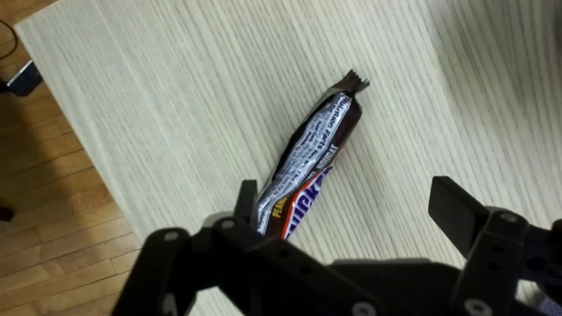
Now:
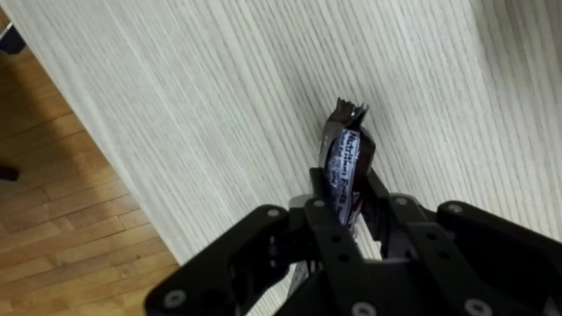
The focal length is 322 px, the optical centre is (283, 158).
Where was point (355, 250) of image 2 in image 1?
on the gripper
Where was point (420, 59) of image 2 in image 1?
[392, 88]
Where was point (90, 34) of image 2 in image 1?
[98, 65]
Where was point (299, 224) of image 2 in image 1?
on the gripper
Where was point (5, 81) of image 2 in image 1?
[12, 123]
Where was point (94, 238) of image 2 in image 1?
[83, 283]
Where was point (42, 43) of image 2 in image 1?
[54, 73]
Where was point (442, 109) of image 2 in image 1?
[415, 134]
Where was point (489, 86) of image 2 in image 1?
[456, 112]
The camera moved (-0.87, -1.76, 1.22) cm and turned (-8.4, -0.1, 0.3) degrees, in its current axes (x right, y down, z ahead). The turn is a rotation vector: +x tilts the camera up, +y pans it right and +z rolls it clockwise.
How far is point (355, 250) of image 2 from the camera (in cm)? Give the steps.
Match in image 1: it moves with the camera, so can't triangulate
Depth ≈ 9.4 cm
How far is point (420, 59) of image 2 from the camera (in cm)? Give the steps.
Match in image 1: (392, 88)
Lens distortion: small
Without the rotation = (392, 88) rotated by (8.4, 0.1, -0.3) degrees = (397, 36)
Shift in x = 397 − 420 = -23 px
Pixels from centre = 397 − 283 = 114 px
Depth = (focal length × move right − pixels from centre × move ahead) ÷ shift = (322 × (-0.87) − 114 × 1.22) ÷ (-23) = (-280.14 − 139.08) ÷ (-23) = -419.22 ÷ (-23) = 18.2 cm
